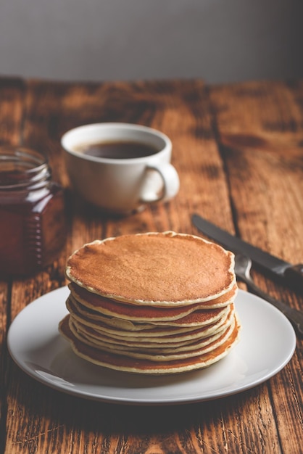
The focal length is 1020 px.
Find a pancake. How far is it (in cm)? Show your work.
Pixel: (148, 363)
Endpoints: (72, 349), (222, 357)
Size in pixels = √((222 − 72)² + (357 − 349)²) = 150 px
Physical size ≈ 10.4 cm
Distance from the camera = focal length × physical size ÷ size in pixels = 1020 × 10.4 ÷ 150 = 70.7 cm
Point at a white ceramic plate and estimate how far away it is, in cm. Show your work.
Pixel: (143, 389)
Endpoints: (12, 357), (291, 357)
Size in pixels = 291 − 12 = 279 px
Physical size ≈ 19.8 cm
Distance from the camera = focal length × physical size ÷ size in pixels = 1020 × 19.8 ÷ 279 = 72.4 cm
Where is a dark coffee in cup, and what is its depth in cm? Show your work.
Pixel: (117, 149)
Endpoints: (75, 149), (158, 150)
Size in pixels = √((158 − 75)² + (150 − 149)²) = 83 px
Physical size ≈ 8.7 cm
Distance from the camera = focal length × physical size ÷ size in pixels = 1020 × 8.7 ÷ 83 = 106.9 cm
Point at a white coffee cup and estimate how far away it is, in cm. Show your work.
Pixel: (122, 170)
Endpoints: (62, 147), (178, 182)
Size in pixels = √((178 − 62)² + (182 − 147)²) = 121 px
Physical size ≈ 12.0 cm
Distance from the camera = focal length × physical size ÷ size in pixels = 1020 × 12.0 ÷ 121 = 101.2 cm
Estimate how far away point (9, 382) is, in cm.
73.0
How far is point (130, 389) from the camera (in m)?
0.690
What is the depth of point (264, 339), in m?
0.748
